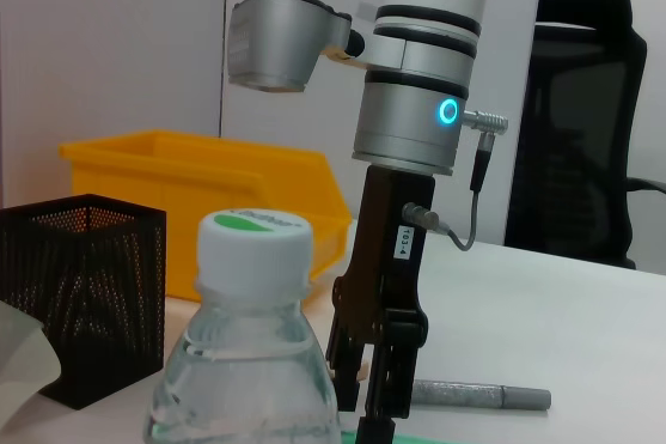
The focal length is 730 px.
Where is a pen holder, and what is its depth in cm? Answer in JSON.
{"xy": [85, 277], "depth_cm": 41.8}
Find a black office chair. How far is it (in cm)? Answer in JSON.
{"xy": [585, 108], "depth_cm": 186.5}
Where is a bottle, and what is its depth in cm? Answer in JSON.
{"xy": [246, 395], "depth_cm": 20.0}
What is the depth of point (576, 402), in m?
0.50
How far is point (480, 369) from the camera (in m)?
0.53
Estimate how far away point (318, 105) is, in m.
0.95
